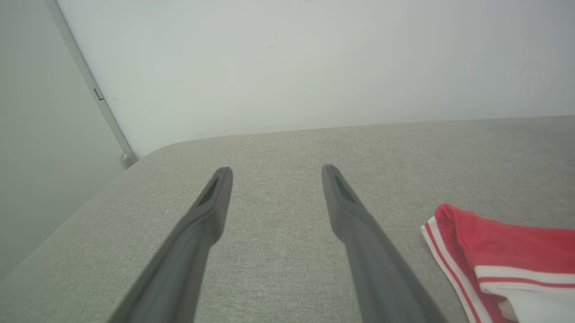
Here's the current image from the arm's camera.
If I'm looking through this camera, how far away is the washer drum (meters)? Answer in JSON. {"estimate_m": null}
Can you tell me which is farther away, the surface at (276,315) or the surface at (452,13)? Answer in JSON. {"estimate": "surface at (452,13)"}
Point to the garment, then give the depth in meters. Answer in JSON. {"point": [501, 241], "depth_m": 0.166}
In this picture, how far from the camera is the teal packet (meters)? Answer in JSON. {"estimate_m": null}
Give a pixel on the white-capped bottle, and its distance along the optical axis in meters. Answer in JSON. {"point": null, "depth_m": null}
